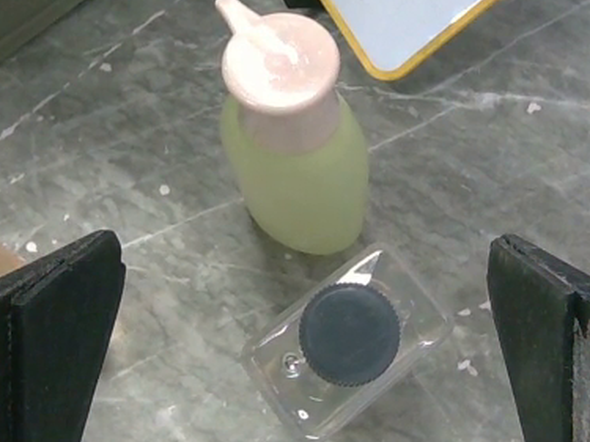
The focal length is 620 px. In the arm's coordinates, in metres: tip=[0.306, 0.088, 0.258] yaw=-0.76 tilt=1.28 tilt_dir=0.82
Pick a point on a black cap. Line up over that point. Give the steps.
Black cap: at (350, 327)
Where the gripper would land: (323, 298)
Offset right in the image ≈ 0.009 m
Offset up in the image ≈ -0.011 m
Image right, in the arm's axes = (cos(yaw), sin(yaw)) = (cos(-0.76), sin(-0.76)) = (0.725, -0.689)
Image up, in the arm's axes = (-sin(yaw), cos(yaw)) = (0.689, 0.725)
Move = offset right × image right + offset up × image up = 0.009 × (0.725, -0.689) + (-0.011) × (0.689, 0.725) = (-0.001, -0.014) m
Target = tip + move = (0.306, 0.088) + (-0.001, -0.014) = (0.305, 0.074) m
Length of the move = √((-0.001)² + (-0.014)²) = 0.014 m
Lined up before the move (within 0.02 m)? 0.014 < 0.02, so yes
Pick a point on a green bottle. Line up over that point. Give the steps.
Green bottle: at (293, 142)
Where the gripper would land: (323, 298)
Offset right in the image ≈ -0.014 m
Offset up in the image ≈ 0.073 m
Image right, in the arm's axes = (cos(yaw), sin(yaw)) = (cos(-0.76), sin(-0.76)) = (0.725, -0.689)
Image up, in the arm's axes = (-sin(yaw), cos(yaw)) = (0.689, 0.725)
Move = offset right × image right + offset up × image up = -0.014 × (0.725, -0.689) + 0.073 × (0.689, 0.725) = (0.040, 0.063) m
Target = tip + move = (0.306, 0.088) + (0.040, 0.063) = (0.346, 0.151) m
Length of the move = √(0.040² + 0.063²) = 0.075 m
Lined up before the move (within 0.02 m)? 0.075 ≥ 0.02, so no
